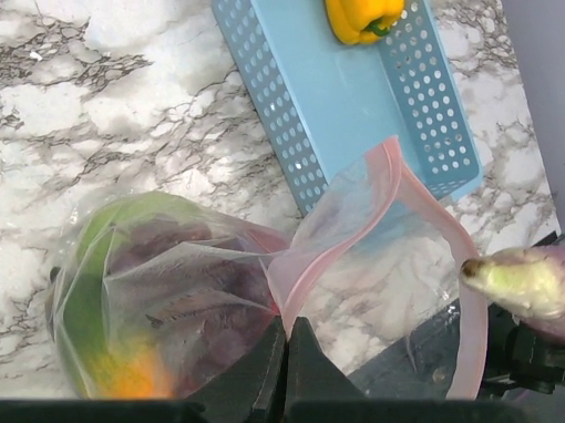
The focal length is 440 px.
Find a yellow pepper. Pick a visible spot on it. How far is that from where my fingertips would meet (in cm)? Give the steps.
Where the fingertips would meet: at (290, 326), depth ≈ 14.9 cm
Yellow pepper: at (359, 21), depth ≈ 45.1 cm
Ahead = object depth - fingertip depth = 45.1 - 14.9 = 30.2 cm
Right of the fingertips ≈ 5.8 cm
Down from the fingertips ≈ -28.1 cm
Total distance = √(ahead² + right² + down²) = √(30.2² + 5.8² + (-28.1)²) = 41.7 cm
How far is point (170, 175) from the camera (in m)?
0.406
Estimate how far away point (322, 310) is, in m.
0.492
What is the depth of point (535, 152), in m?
0.700
